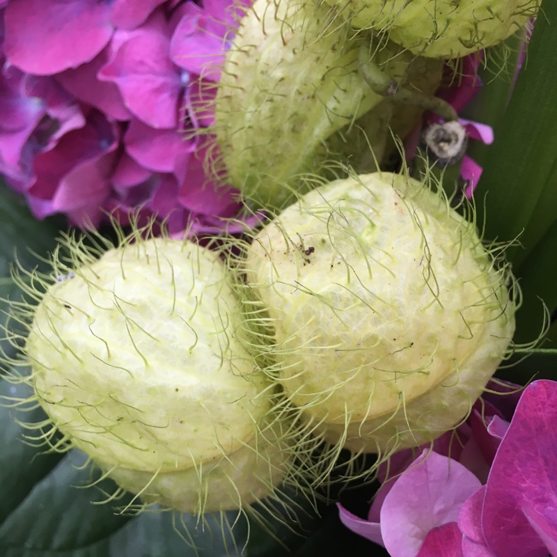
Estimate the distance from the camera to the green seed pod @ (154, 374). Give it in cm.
16.3 centimetres
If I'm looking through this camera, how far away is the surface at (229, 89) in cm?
18.8 centimetres
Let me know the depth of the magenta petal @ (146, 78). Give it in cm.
23.4 centimetres
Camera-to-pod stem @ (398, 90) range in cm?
17.3 centimetres
